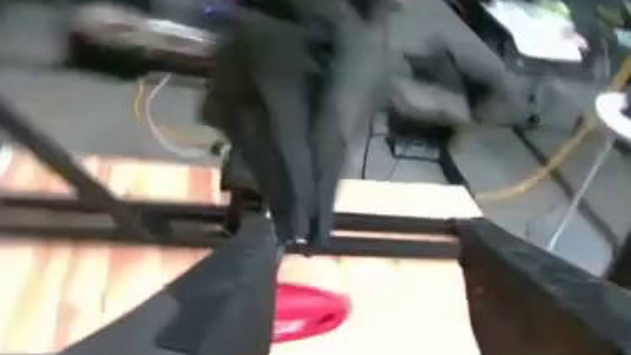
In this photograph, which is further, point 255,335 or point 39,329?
point 39,329

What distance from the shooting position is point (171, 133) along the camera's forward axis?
2.409 m

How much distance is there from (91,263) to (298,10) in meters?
0.574

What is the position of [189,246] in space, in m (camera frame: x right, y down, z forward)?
(-0.167, 0.091, 0.728)

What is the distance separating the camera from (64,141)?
2.191 m

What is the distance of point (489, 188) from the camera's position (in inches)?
100.25

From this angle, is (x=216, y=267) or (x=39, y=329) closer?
(x=216, y=267)

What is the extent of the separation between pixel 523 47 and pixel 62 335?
74.74 inches

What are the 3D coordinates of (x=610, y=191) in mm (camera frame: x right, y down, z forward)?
(1523, 71, 2781)

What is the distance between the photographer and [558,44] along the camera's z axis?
6.858 ft

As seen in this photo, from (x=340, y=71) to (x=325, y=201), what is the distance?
0.050 meters

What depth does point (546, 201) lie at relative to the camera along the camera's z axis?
2.555m

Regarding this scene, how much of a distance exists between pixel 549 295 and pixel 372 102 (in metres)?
0.137

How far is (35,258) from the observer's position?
661 millimetres

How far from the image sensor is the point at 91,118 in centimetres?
237.7

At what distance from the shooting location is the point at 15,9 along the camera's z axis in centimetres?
319.2

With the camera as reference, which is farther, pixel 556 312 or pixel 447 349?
pixel 447 349
